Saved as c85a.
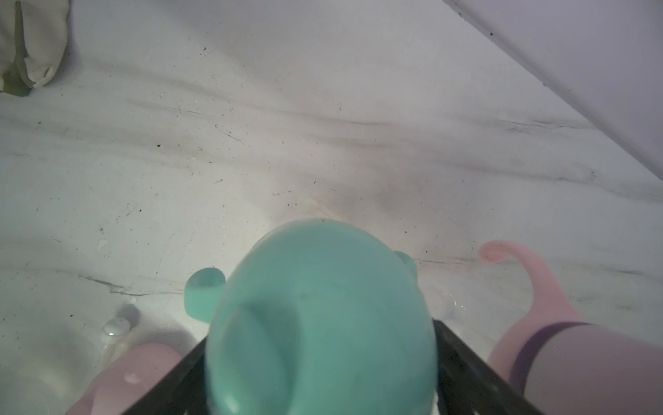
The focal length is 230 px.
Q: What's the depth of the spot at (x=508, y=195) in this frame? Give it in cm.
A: 25.3
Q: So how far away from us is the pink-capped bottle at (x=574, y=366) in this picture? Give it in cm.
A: 8.9
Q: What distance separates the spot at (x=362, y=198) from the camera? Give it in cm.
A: 23.8
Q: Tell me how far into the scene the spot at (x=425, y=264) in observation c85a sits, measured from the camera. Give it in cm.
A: 23.6
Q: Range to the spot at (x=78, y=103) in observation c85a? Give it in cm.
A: 22.3
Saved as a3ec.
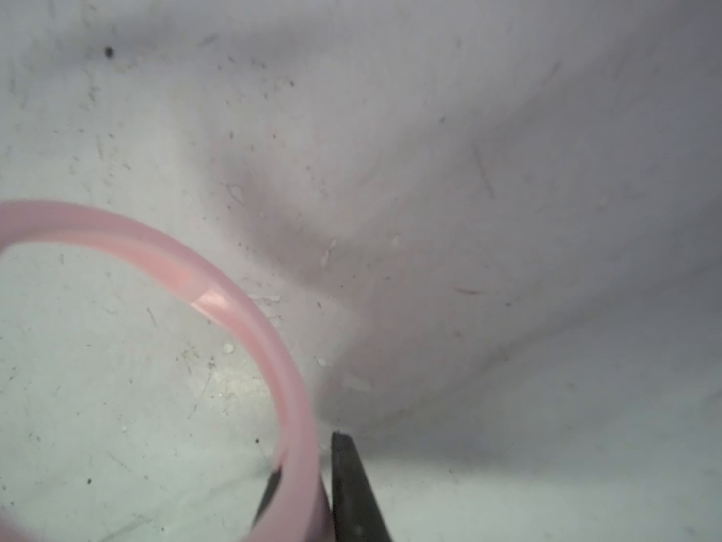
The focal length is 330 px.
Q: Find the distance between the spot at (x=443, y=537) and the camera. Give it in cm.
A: 11.4
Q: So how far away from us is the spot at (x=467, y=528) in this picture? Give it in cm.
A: 11.3
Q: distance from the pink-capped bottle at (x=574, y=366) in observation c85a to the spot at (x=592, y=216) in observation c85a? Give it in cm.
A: 26.9
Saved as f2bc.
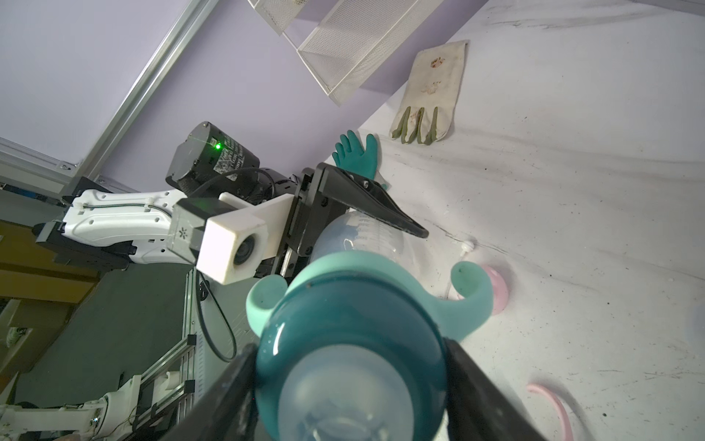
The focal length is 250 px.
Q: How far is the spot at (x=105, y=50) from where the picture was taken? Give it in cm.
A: 44.4
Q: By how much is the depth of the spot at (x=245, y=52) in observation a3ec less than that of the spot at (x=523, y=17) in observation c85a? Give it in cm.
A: 17.8
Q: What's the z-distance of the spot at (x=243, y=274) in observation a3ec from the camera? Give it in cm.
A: 10.1
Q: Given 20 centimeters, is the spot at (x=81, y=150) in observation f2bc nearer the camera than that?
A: No.
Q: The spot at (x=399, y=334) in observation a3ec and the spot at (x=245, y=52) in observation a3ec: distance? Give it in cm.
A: 8.9
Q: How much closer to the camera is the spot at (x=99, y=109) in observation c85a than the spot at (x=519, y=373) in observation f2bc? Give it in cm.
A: 9.7
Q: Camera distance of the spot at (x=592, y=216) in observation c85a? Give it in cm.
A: 26.0
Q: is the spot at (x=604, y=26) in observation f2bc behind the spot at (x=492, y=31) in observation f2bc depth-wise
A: No.
